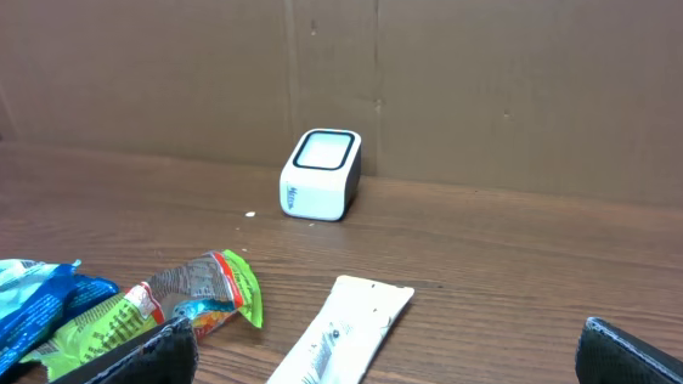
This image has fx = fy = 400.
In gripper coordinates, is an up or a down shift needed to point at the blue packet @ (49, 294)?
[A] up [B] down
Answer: [B] down
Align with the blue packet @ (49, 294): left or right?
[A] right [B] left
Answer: [B] left
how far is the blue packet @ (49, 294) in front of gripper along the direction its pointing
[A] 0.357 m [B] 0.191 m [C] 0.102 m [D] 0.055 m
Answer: [B] 0.191 m
